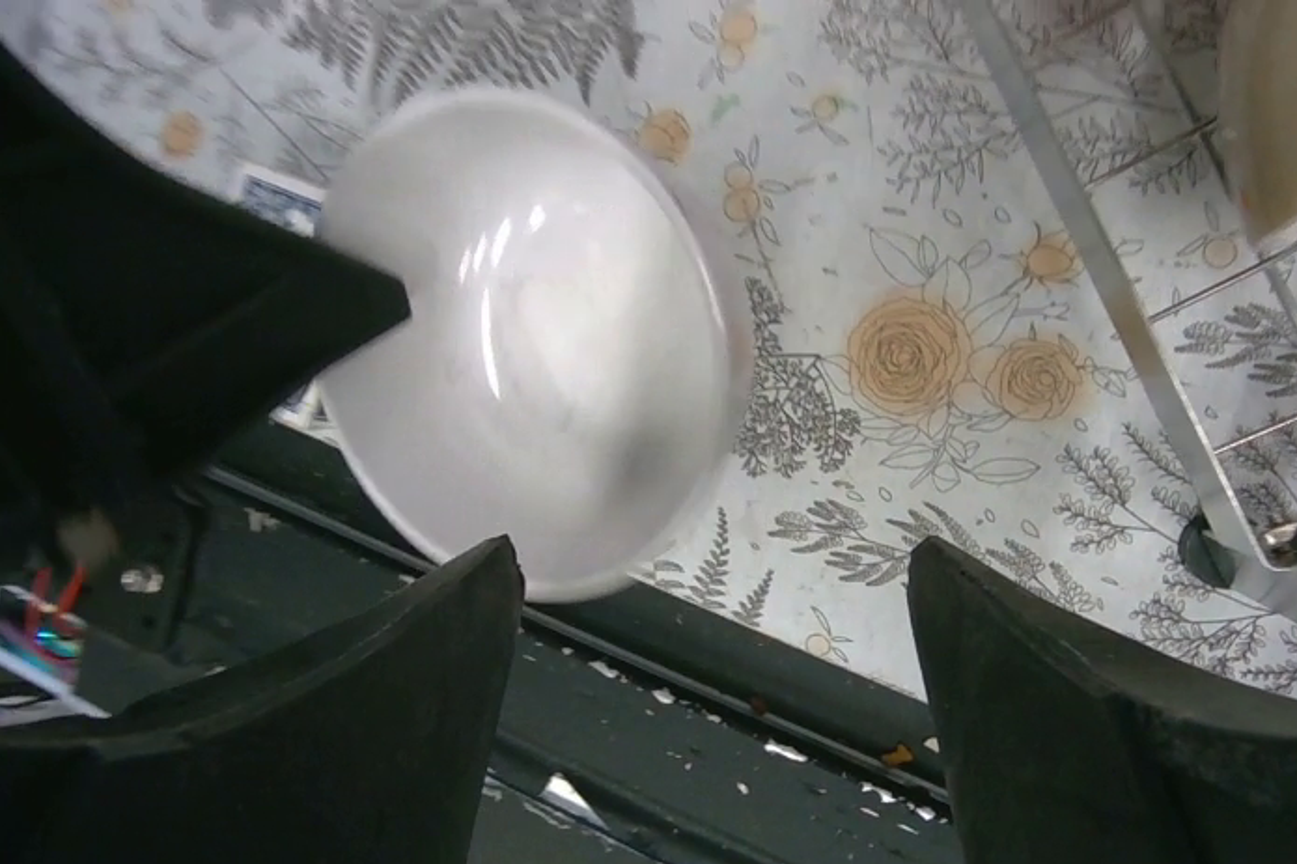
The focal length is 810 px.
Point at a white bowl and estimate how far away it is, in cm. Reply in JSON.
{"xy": [536, 415], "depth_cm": 21.7}
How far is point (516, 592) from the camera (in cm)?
14.7
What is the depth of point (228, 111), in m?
0.335
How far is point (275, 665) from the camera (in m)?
0.090
